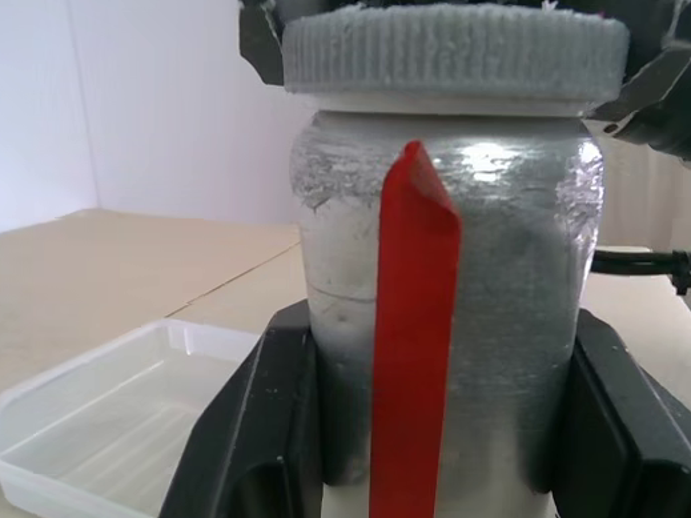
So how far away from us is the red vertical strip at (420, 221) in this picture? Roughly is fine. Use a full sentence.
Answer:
The camera is separated from the red vertical strip at (420, 221) by 6 cm.
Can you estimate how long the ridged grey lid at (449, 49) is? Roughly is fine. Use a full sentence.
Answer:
The length of the ridged grey lid at (449, 49) is about 4 cm.
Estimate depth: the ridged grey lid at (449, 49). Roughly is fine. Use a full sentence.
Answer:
Relative to the camera, the ridged grey lid at (449, 49) sits at a depth of 6 cm.
